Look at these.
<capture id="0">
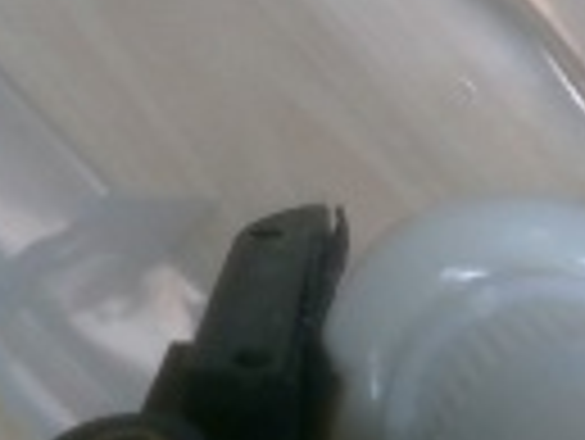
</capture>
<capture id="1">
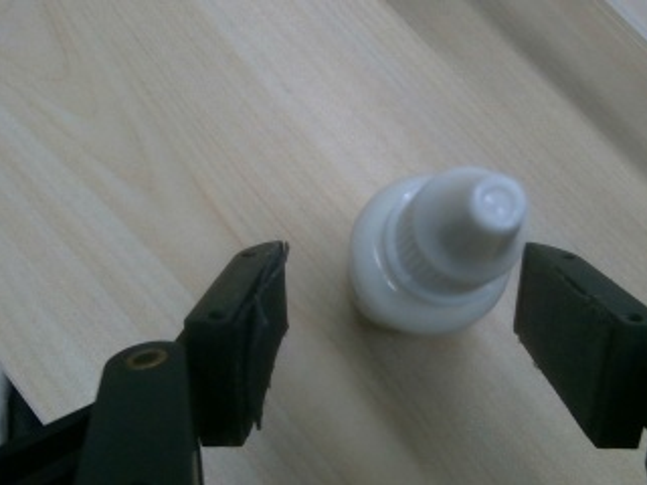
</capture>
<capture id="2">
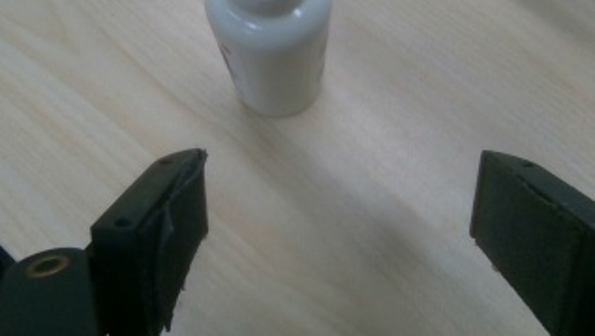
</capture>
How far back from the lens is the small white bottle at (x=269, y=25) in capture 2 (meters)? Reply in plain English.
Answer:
From the lens, the small white bottle at (x=269, y=25) in capture 2 is about 0.090 meters away.
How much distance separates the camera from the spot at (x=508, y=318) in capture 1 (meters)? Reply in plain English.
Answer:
The spot at (x=508, y=318) in capture 1 lies at roughly 0.125 meters from the camera.
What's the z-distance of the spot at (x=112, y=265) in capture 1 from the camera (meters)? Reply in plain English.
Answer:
Seen from the camera, the spot at (x=112, y=265) in capture 1 lies at a depth of 0.132 meters.
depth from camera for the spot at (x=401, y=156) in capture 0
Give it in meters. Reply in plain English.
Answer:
From the look of it, the spot at (x=401, y=156) in capture 0 is 0.211 meters from the camera.
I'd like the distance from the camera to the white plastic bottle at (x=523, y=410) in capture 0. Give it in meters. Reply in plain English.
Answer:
The distance from the camera to the white plastic bottle at (x=523, y=410) in capture 0 is 0.066 meters.
